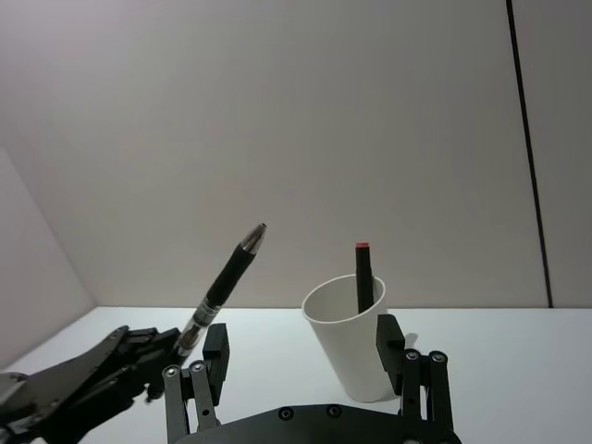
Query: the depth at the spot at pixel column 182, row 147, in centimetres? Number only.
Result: 55.6
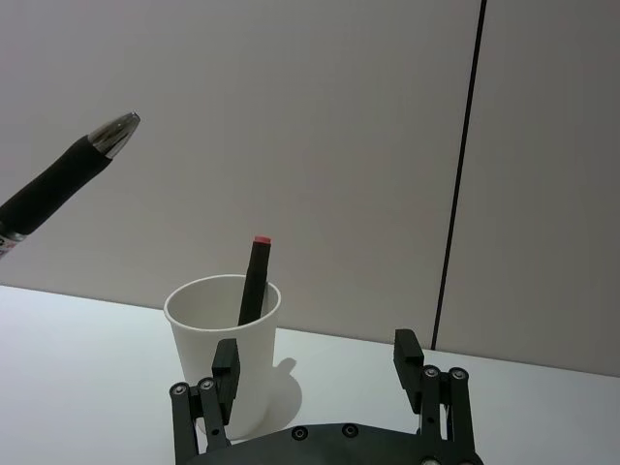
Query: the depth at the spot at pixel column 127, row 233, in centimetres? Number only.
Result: 46.0
